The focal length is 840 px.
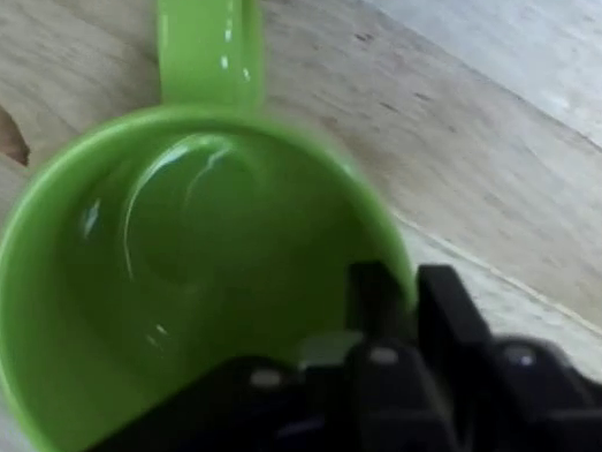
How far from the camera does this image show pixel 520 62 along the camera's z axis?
0.924 ft

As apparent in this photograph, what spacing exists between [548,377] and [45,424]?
0.10 m

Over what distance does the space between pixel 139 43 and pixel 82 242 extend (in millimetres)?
81

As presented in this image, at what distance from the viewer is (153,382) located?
0.749ft

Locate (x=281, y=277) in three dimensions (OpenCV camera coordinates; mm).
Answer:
(-6, 15, 247)

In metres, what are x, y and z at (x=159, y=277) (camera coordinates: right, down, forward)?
(-0.042, 0.015, 0.248)

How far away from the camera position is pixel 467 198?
11.26 inches

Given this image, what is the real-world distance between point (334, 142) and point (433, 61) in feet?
0.14

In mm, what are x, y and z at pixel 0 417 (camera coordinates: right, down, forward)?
(-103, 66, 284)

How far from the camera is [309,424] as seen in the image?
121 millimetres

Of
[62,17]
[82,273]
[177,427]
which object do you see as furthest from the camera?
[62,17]

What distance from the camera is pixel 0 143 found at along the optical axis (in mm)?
274

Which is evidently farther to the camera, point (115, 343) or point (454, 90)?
point (454, 90)

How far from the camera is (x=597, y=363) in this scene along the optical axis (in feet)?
0.97

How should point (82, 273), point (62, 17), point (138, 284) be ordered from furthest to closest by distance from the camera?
1. point (62, 17)
2. point (138, 284)
3. point (82, 273)

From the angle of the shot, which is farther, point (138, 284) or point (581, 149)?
point (581, 149)

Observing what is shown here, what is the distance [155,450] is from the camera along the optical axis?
0.10m

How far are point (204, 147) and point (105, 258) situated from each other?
0.141 ft

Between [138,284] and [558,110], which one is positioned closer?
[138,284]

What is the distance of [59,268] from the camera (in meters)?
0.21

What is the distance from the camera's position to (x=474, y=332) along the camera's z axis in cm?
14.1

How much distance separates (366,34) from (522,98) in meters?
0.06

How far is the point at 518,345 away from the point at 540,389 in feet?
0.04
